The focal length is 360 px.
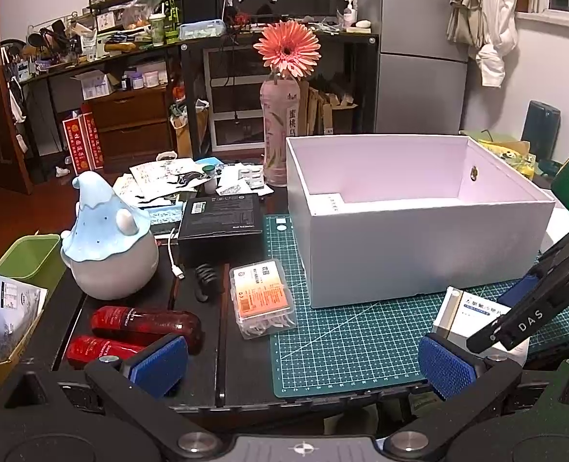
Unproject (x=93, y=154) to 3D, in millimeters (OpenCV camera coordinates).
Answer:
(-1167, -480, 1953)

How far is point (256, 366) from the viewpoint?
30.5cm

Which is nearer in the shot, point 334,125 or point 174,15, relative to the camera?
point 174,15

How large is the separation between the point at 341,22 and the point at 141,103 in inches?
47.27

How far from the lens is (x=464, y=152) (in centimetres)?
50.1

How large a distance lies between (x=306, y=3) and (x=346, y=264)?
1.979 m

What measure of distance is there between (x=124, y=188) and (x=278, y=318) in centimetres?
35.8

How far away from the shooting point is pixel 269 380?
0.956ft

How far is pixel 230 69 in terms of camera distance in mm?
1912

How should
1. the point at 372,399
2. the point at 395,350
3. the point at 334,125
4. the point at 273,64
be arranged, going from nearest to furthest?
the point at 372,399 < the point at 395,350 < the point at 273,64 < the point at 334,125

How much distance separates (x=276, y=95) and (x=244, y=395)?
42.1cm

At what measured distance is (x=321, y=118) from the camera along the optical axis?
179.4 cm

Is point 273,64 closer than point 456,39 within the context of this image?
Yes

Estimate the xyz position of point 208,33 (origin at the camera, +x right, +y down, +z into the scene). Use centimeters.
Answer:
(-36.6, -92.8, 148.2)

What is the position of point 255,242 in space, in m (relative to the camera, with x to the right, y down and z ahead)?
(-0.033, 0.013, 0.411)

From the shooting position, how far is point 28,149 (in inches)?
73.58

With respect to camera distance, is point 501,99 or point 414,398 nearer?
point 414,398

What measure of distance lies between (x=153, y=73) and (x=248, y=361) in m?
1.868

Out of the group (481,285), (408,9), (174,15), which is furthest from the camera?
(174,15)

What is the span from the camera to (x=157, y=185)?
1.726 ft

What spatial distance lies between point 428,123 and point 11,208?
247.8cm

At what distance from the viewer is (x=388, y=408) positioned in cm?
29.3

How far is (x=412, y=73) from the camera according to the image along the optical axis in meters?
1.607
